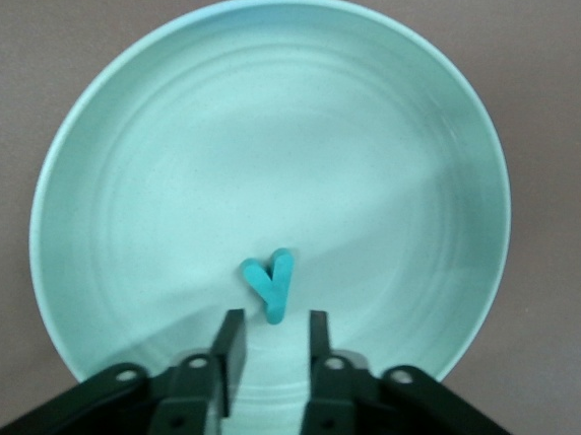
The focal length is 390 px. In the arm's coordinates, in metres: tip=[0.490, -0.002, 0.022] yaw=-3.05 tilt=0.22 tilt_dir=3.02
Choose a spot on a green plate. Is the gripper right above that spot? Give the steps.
Green plate: at (100, 151)
Spot straight below the gripper: (273, 316)
Gap right in the image: about -0.064 m
Gap up in the image: about 0.078 m
Image right, in the arm's axes = (cos(yaw), sin(yaw)) = (cos(-3.05), sin(-3.05)) = (-0.996, -0.091)
Image up, in the arm's axes = (-sin(yaw), cos(yaw)) = (0.091, -0.996)
Move = gap right * image right + gap up * image up = -0.064 * (-0.996, -0.091) + 0.078 * (0.091, -0.996) = (0.071, -0.072) m
New position = tip + move = (0.490, -0.002) + (0.071, -0.072) = (0.561, -0.074) m
Distance to move = sqrt(0.071^2 + (-0.072)^2) = 0.101 m
Lined up (within 0.02 m)? 0.101 >= 0.02, so no
